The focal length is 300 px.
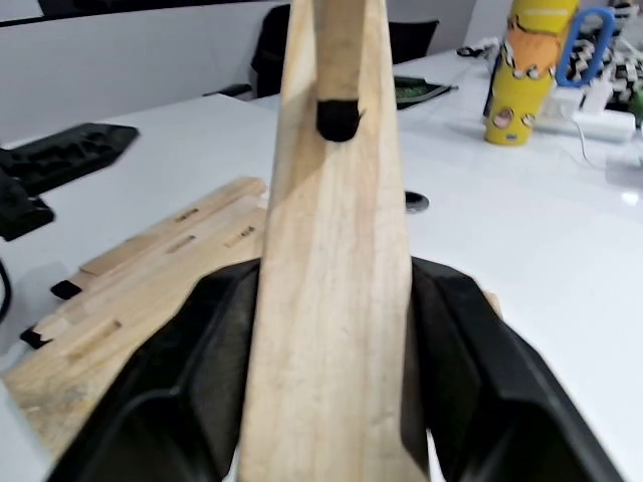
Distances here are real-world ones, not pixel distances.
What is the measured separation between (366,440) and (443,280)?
39mm

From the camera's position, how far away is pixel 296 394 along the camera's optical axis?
69mm

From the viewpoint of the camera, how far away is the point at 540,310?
242mm

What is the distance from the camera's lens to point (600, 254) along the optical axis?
0.292 metres

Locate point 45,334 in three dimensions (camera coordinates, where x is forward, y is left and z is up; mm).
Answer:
(221, 205, -58)

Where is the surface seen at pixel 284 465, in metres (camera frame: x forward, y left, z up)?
(0.064, 0.009, -0.044)

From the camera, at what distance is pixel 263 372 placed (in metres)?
0.071

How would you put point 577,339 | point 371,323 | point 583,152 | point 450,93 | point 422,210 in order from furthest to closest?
point 450,93
point 583,152
point 422,210
point 577,339
point 371,323

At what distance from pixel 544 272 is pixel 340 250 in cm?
27.3

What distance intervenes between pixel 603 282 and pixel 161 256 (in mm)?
394

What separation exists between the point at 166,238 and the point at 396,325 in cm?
29.9

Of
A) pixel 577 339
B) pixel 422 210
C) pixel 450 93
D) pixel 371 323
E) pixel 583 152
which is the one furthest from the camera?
pixel 450 93

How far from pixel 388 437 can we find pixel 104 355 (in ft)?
0.684

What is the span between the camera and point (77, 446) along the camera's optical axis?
44mm

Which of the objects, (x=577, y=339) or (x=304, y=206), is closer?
(x=304, y=206)

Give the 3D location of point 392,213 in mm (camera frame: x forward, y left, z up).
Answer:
(88, -19, 12)

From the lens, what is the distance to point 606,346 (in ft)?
0.707

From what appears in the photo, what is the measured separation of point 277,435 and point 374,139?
86 millimetres

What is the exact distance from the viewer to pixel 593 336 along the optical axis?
22.2 centimetres

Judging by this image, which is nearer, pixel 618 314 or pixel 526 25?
pixel 618 314

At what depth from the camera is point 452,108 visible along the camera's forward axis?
0.700m

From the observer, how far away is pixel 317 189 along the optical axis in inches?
3.55

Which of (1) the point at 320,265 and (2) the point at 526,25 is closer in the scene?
(1) the point at 320,265
